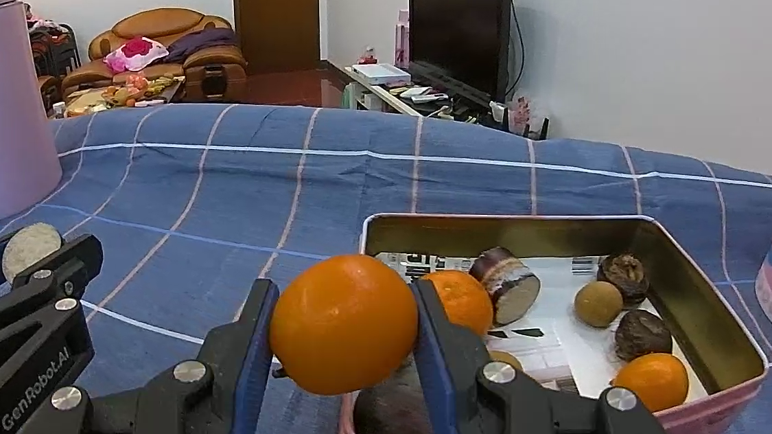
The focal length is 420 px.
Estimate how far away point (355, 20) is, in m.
3.319
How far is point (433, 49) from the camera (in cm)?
186.0
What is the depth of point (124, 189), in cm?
35.9
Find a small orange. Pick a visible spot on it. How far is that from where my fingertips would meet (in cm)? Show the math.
Where the fingertips would meet: pixel (343, 298), depth ≈ 12.9 cm
Small orange: pixel (344, 324), depth ≈ 9.4 cm
Ahead = object depth - fingertip depth = 9.4 - 12.9 = -3.5 cm
Right of the fingertips ≈ 0.0 cm
Down from the fingertips ≈ -0.4 cm
Total distance = √(ahead² + right² + down²) = √((-3.5)² + 0.0² + (-0.4)²) = 3.5 cm
